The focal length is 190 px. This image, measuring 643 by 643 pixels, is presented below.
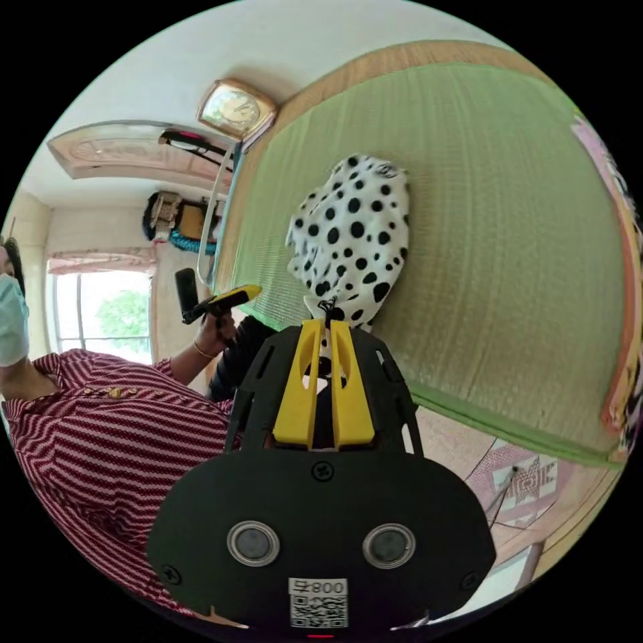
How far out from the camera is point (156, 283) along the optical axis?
203.2 centimetres

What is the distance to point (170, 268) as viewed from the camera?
6.966 feet

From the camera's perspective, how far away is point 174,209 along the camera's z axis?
4.705 feet

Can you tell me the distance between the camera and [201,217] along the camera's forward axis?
1.780 metres

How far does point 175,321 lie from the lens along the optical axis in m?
2.426

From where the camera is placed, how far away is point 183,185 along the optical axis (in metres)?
1.233
